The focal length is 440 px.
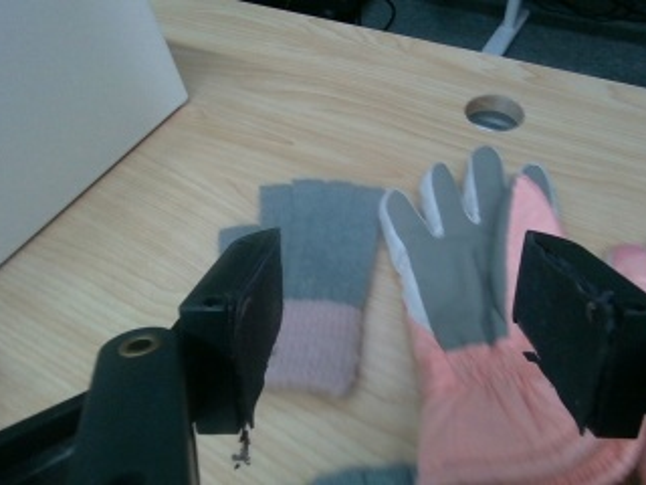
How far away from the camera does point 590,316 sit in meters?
0.07

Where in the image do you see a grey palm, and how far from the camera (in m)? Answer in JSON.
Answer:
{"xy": [459, 294], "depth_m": 0.232}

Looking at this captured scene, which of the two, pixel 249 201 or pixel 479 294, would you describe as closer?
pixel 479 294

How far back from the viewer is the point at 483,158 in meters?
0.29

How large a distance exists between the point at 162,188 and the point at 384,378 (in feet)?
0.75

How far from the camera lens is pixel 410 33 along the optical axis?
157.1 centimetres

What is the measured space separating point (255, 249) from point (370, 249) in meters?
0.20

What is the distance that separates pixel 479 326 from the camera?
0.21 meters

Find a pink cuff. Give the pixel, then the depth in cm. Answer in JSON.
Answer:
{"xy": [317, 350], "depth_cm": 24.3}

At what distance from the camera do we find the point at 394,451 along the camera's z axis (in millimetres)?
222

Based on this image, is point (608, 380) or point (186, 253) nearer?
point (608, 380)

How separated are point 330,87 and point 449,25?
1413 millimetres

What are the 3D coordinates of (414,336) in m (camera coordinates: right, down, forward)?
(0.051, 0.051, 0.237)

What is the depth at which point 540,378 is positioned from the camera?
0.634 feet

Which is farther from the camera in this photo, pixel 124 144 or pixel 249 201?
pixel 124 144

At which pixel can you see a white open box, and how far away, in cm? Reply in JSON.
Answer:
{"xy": [33, 122], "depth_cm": 30.7}

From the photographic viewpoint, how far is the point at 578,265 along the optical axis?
3.06 inches

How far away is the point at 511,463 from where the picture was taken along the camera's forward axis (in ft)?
0.56

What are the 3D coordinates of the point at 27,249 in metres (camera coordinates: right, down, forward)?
(-0.212, 0.005, 0.332)

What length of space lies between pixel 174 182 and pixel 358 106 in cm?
17.0
